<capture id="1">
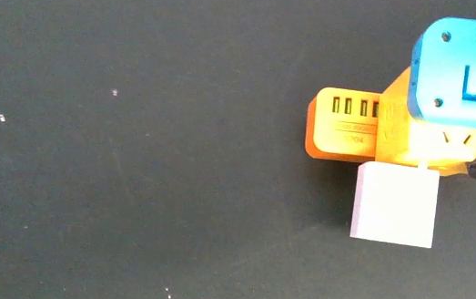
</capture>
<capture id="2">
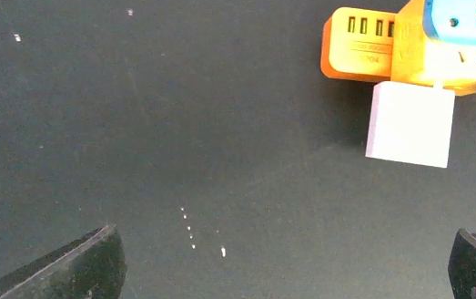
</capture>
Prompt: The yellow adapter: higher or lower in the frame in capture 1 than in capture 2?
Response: lower

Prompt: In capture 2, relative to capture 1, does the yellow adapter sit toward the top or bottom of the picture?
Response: top

